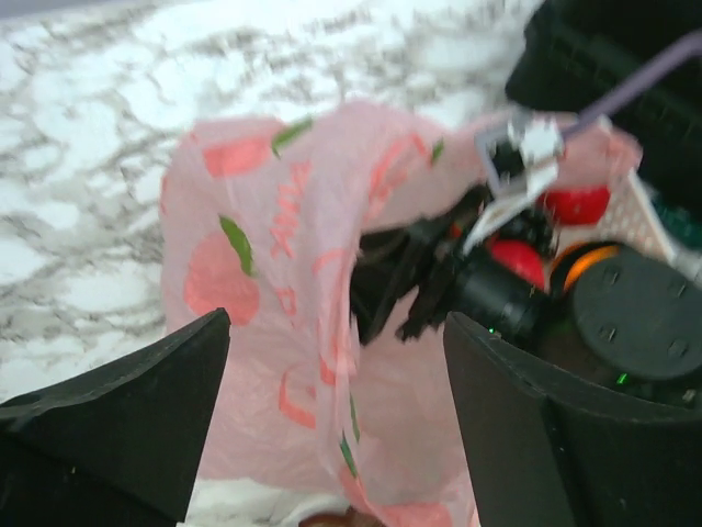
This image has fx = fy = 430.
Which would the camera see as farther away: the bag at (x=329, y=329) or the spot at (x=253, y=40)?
The spot at (x=253, y=40)
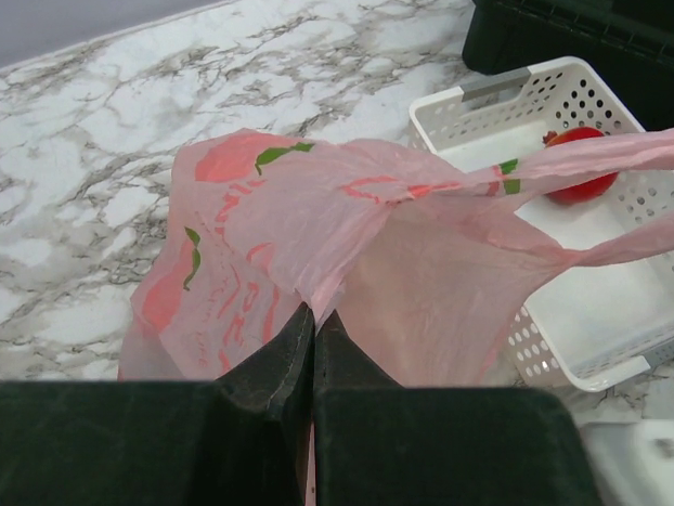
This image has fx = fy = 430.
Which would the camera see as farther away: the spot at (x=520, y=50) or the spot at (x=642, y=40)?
The spot at (x=520, y=50)
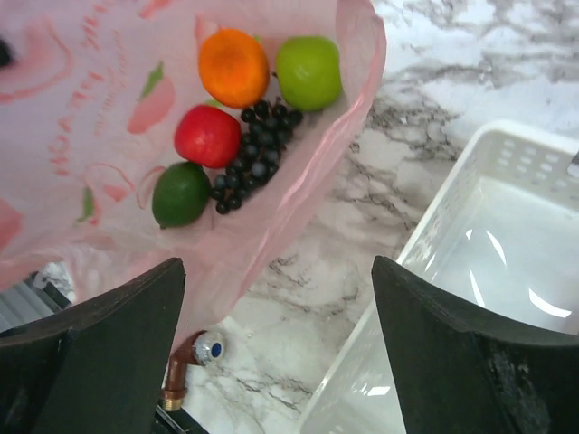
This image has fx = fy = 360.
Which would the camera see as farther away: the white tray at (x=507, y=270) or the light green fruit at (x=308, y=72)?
The light green fruit
